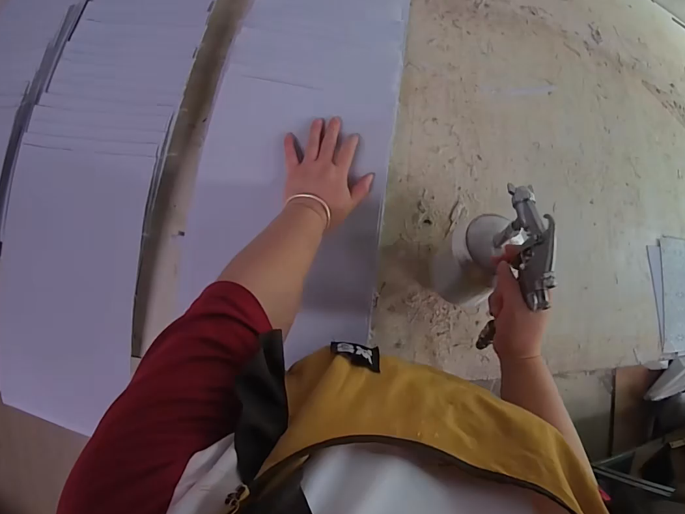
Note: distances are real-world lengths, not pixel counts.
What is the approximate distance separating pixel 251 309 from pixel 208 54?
1.593 feet

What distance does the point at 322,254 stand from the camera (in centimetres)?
51.0

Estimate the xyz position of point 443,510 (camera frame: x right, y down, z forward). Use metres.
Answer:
(0.052, 0.149, 0.194)

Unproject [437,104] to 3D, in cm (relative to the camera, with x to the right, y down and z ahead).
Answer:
(16.0, -26.5, 64.4)

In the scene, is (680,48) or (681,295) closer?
(681,295)

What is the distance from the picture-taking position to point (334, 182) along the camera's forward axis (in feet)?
1.731

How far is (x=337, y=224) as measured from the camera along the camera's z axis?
0.518 m

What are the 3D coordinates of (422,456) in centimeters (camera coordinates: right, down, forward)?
(4.6, 12.6, 22.5)

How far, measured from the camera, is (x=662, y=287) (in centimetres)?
66.1

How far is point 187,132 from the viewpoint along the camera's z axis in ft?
1.855

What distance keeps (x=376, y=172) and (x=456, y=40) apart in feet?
1.168

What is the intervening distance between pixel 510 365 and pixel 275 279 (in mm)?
267

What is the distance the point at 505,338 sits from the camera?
15.73 inches

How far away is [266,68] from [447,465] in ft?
1.834

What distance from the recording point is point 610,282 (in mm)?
649

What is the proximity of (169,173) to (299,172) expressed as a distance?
0.201 m

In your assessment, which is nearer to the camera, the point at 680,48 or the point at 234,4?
the point at 234,4

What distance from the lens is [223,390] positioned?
8.48 inches

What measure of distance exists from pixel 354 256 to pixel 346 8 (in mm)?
437

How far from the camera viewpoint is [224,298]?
0.314 meters
